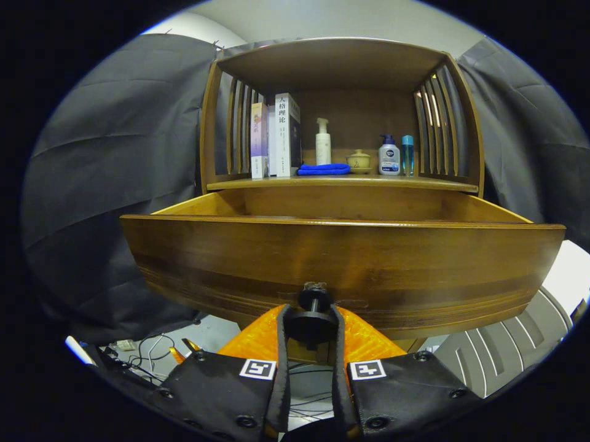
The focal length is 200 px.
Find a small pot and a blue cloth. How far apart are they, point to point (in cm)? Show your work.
Small pot: at (357, 160), depth ≈ 52.7 cm
Blue cloth: at (327, 169), depth ≈ 48.8 cm
Offset across the image ≈ 10.1 cm
Depth offset = 52.7 - 48.8 = 3.9 cm
Total distance = √(offset across the image² + depth offset²) = √(10.1² + 3.9²) = 10.8 cm
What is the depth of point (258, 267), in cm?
15.2
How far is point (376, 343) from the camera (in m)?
0.08
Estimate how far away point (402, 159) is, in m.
0.53
